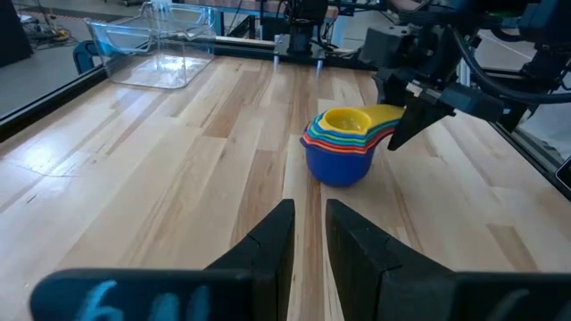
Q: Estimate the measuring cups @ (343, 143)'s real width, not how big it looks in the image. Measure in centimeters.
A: approximately 7.6 centimetres
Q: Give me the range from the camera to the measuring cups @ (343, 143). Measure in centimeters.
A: approximately 30.9 centimetres
